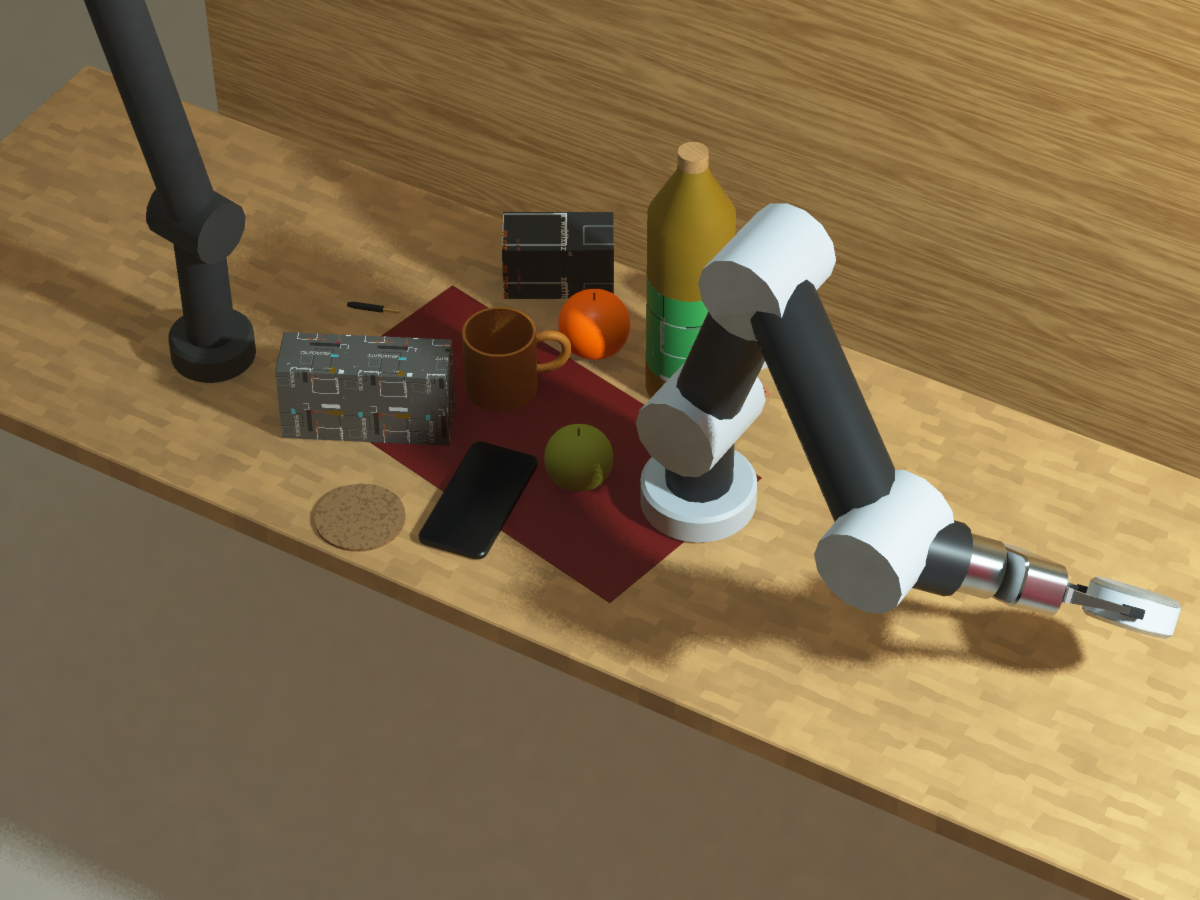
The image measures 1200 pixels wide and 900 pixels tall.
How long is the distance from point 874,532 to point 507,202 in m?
1.179

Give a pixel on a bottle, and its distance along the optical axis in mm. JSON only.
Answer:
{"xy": [679, 259], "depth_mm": 2874}

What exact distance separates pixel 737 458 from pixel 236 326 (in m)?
0.555

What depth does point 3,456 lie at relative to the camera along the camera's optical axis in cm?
400.2

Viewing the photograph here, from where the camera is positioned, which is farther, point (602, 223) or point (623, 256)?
point (623, 256)

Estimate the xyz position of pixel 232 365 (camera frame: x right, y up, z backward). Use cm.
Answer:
(-38.2, 8.8, -304.2)

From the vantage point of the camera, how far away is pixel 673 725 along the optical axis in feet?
12.008

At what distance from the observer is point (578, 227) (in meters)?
3.122

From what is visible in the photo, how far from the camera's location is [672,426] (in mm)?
2798

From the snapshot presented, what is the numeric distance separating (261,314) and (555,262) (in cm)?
32.0

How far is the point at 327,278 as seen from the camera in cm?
317.1

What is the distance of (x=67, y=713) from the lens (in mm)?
3677

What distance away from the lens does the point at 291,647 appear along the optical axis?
12.316 feet

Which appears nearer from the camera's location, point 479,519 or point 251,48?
point 479,519

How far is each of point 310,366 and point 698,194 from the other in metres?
0.429

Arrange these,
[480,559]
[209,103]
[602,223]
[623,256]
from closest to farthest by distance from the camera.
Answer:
[480,559], [602,223], [623,256], [209,103]

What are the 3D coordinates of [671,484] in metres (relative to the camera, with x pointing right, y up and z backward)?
(0.070, -0.034, -2.882)

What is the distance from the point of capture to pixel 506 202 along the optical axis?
359.5 cm

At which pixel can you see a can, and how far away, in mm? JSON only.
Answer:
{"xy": [1152, 603], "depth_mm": 2624}
